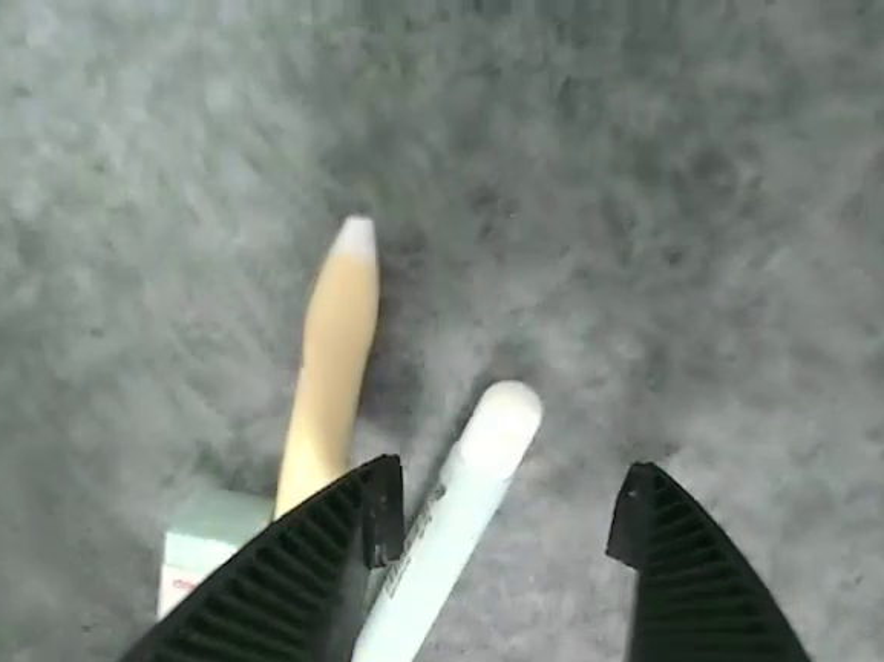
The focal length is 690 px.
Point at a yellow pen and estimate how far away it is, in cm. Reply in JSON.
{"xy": [328, 370], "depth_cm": 11.6}
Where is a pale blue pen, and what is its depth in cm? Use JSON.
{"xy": [451, 507], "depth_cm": 12.4}
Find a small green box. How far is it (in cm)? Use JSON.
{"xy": [206, 552], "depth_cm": 12.4}
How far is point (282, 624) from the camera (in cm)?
8.9
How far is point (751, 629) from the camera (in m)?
0.086
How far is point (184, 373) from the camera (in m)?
0.127
